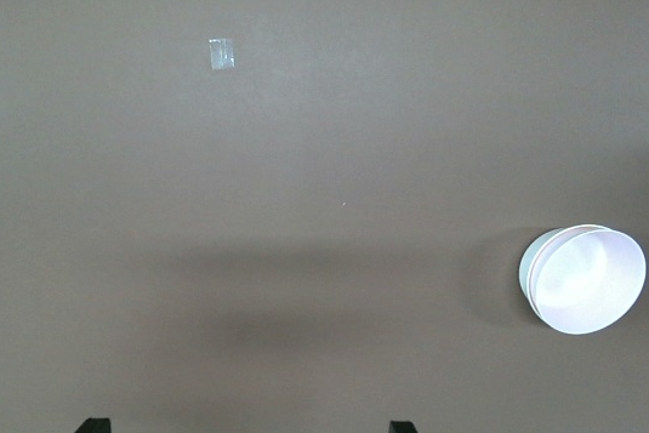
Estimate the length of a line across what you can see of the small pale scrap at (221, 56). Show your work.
Actual size ≈ 3.0 cm
Opposite edges: (220, 39), (223, 68)
Apparent size = √((223 - 220)² + (68 - 39)²) = 29 px
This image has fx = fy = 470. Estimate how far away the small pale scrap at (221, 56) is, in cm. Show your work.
Distance = focal length · actual size / apparent size = 470 · 3.0 / 29 = 48.6 cm
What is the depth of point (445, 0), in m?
0.484
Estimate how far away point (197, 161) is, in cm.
52.6
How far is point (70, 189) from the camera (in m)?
0.536
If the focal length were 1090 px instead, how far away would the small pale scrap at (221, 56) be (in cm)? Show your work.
Distance = focal length · actual size / apparent size = 1090 · 3.0 / 29 = 112.8 cm
